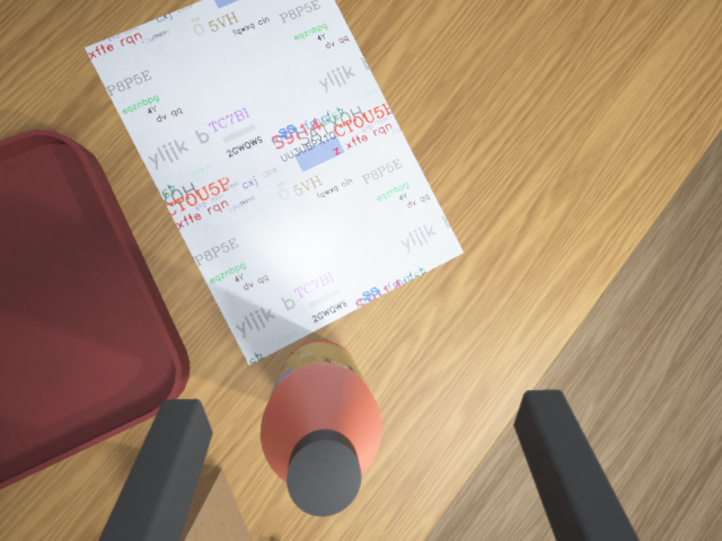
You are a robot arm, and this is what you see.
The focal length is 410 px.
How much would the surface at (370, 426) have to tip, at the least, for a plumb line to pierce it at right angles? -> About 62 deg.
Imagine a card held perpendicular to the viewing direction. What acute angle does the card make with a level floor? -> About 7 deg.
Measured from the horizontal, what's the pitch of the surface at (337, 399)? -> About 62 deg.
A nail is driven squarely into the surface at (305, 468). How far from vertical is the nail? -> About 0 deg.
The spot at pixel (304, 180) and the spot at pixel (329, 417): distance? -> About 22 cm.
